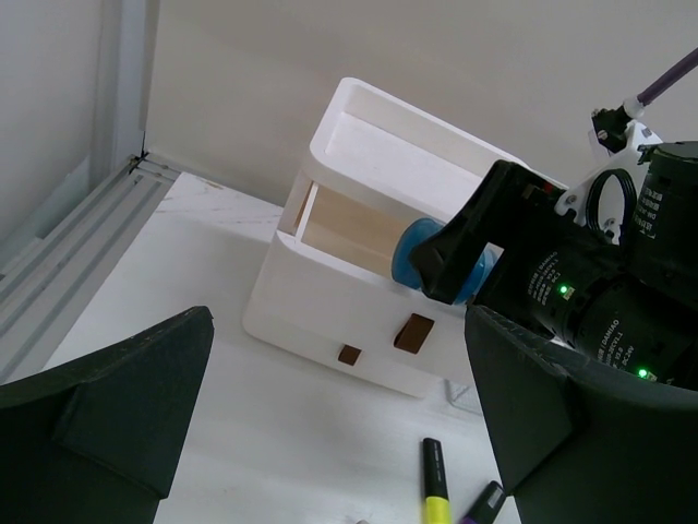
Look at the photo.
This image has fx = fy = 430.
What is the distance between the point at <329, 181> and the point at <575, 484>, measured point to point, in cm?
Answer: The distance is about 33.9 centimeters.
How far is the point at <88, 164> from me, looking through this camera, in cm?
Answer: It's about 76.7 centimeters away.
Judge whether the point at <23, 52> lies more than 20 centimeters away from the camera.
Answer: yes
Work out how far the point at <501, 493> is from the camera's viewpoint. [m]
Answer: 0.499 meters, roughly.
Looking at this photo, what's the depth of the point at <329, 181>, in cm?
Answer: Looks like 38.9 centimeters.
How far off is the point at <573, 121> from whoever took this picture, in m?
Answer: The camera is 0.664 meters from the point at <573, 121>.
